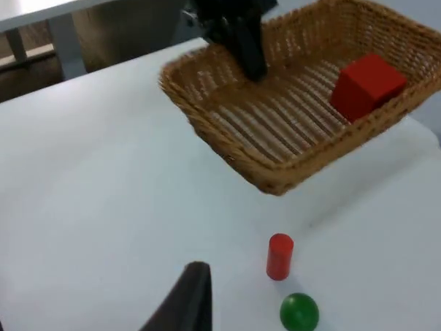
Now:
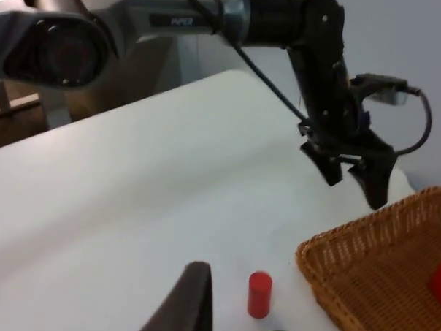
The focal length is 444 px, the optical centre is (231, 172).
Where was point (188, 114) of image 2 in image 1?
hidden
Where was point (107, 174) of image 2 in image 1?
[123, 132]
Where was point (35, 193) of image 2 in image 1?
[50, 149]
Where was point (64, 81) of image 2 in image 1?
moved
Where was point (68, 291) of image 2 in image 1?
[85, 249]
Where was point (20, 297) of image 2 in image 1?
[37, 254]
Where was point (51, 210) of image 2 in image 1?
[67, 167]
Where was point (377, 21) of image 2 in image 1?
out of view
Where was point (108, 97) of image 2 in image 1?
[123, 51]
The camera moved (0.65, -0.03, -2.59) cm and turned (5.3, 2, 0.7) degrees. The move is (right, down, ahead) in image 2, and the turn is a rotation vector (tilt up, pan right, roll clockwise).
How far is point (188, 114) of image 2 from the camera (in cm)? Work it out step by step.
Match in image 1: hidden, so can't triangulate
Depth by eye: about 94.8 cm
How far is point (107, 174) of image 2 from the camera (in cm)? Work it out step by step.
Match in image 1: (123, 132)
Lens distortion: small
With the camera's turn undone = (123, 132) rotated by (-5.3, -2, -0.7) degrees = (107, 174)
Shift in x = 107 - 107 = 0 px, too small to triangulate
Depth by eye: about 78.9 cm
